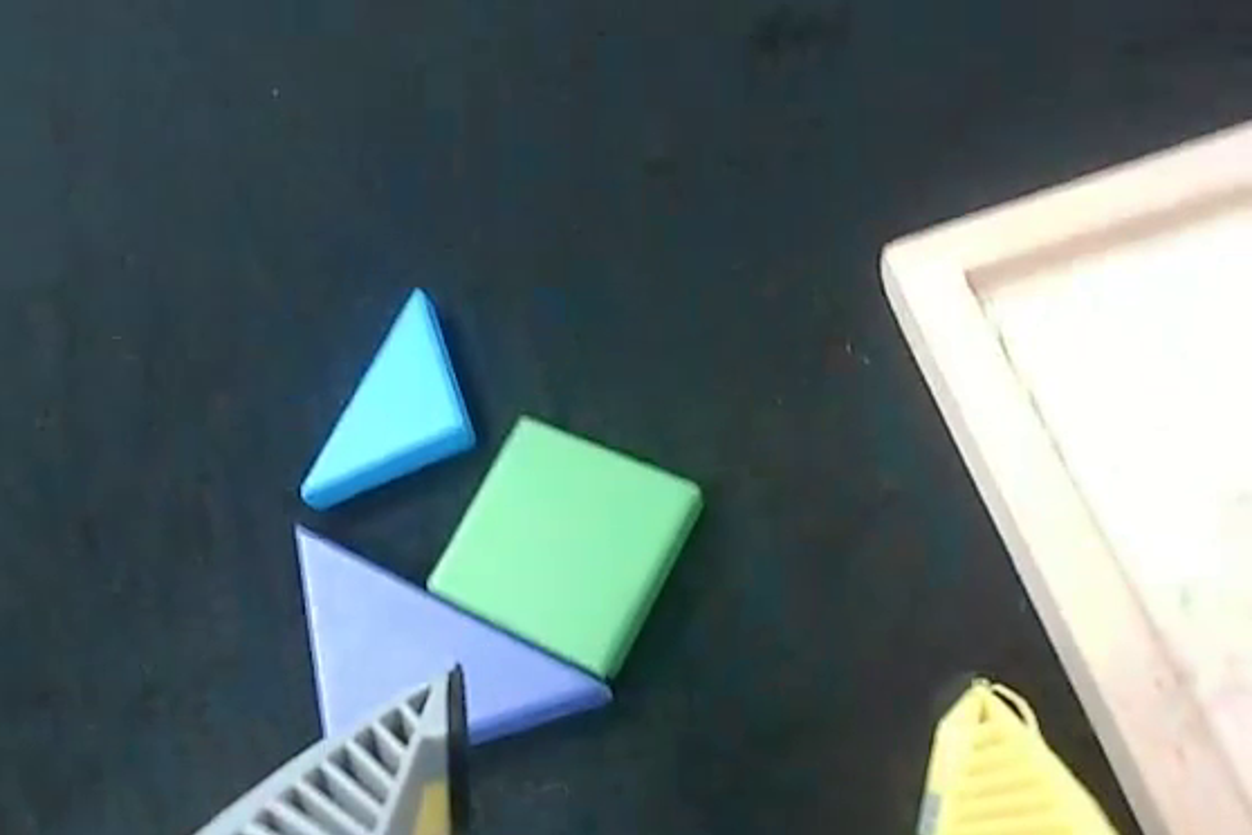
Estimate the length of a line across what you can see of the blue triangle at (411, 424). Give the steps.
Physical span: about 2.3 cm
Opposite edges: (355, 392), (464, 455)
Apparent span = sqrt((464 - 355)^2 + (455 - 392)^2) = 126 px
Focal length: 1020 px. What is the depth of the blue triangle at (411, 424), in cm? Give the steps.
Depth = focal length * physical span / apparent span = 1020 * 2.3 / 126 = 18.6 cm
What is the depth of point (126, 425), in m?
0.21
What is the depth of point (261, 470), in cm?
19.8
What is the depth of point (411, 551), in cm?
18.2
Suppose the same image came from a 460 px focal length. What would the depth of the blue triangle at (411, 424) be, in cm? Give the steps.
Depth = focal length * physical span / apparent span = 460 * 2.3 / 126 = 8.4 cm
